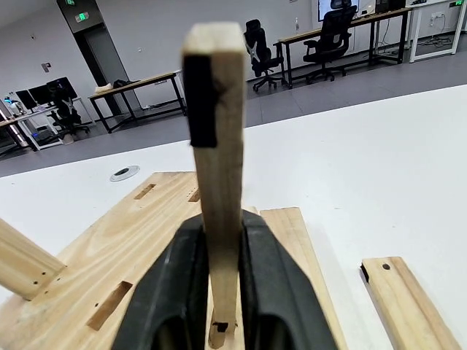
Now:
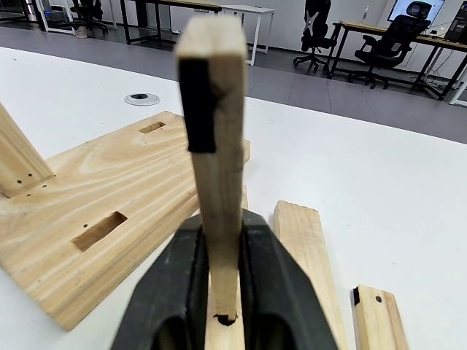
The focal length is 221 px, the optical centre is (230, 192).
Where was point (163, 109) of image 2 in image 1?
[144, 174]
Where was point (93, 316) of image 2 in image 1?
out of view
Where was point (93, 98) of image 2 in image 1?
[84, 189]
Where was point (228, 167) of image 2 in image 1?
on the gripper
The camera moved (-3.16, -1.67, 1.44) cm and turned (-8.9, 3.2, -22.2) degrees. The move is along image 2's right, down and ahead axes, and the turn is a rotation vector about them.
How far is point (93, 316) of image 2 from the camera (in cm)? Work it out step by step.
In image 1: out of view, so can't triangulate
Depth: about 14.2 cm
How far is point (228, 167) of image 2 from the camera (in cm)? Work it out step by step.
In image 1: it moves with the camera, so can't triangulate
Depth: about 5.8 cm
